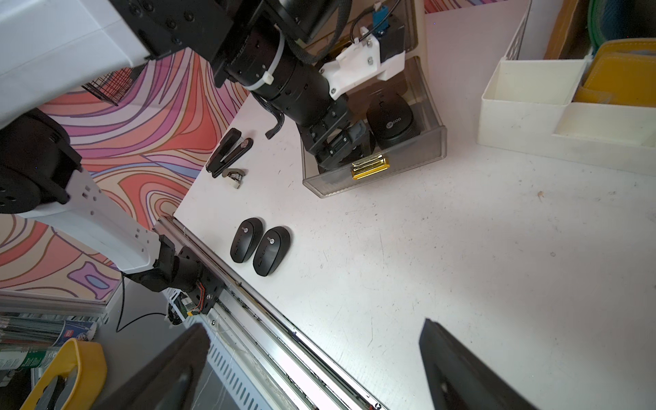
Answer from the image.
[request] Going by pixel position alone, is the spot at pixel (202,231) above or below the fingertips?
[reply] The spot at pixel (202,231) appears above the fingertips in the image.
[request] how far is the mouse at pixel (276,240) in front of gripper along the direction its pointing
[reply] The mouse at pixel (276,240): 12.2 inches.
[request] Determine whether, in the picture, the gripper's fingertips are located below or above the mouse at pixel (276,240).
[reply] In the picture, the gripper's fingertips are below the mouse at pixel (276,240).
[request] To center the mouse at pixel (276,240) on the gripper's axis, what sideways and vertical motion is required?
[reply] The gripper should go 3.2 inches left and 6.7 inches down.
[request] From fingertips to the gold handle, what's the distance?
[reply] 10.4 inches away.
